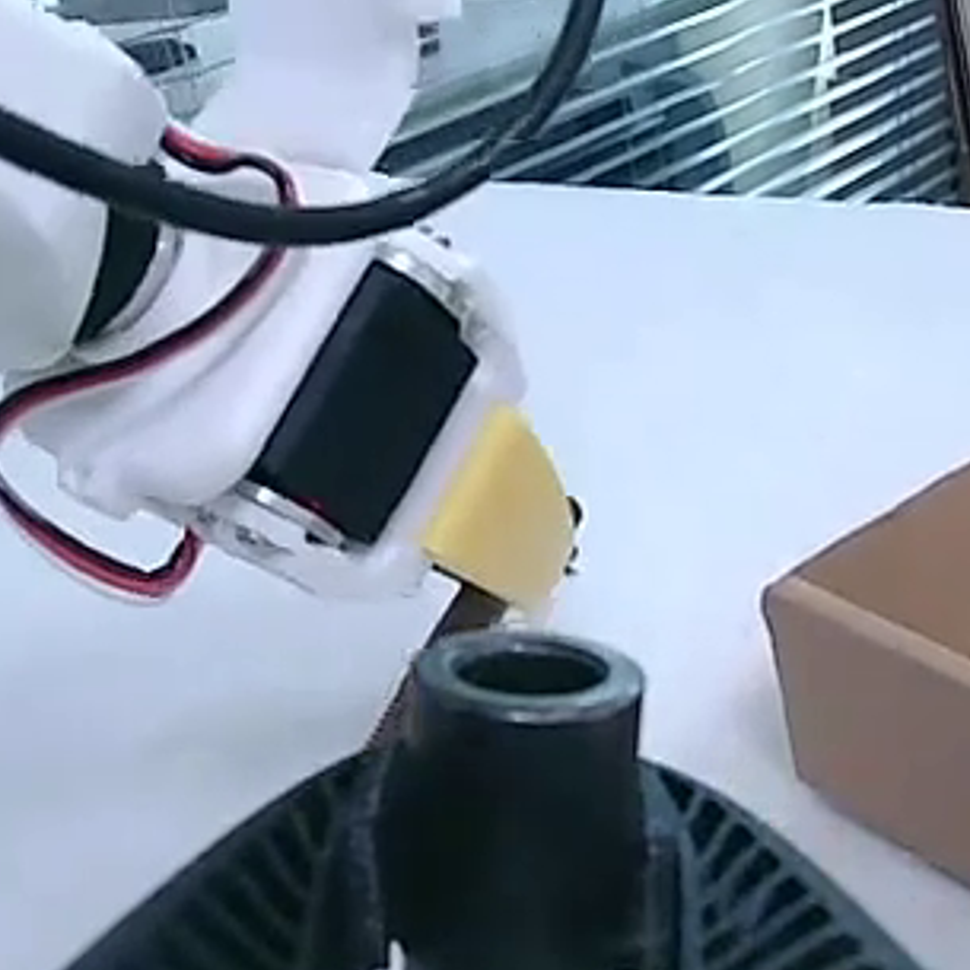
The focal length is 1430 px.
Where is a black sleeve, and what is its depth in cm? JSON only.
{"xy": [513, 898], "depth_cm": 11.5}
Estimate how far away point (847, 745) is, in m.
0.23
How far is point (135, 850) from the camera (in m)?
0.29
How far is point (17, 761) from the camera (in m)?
0.33
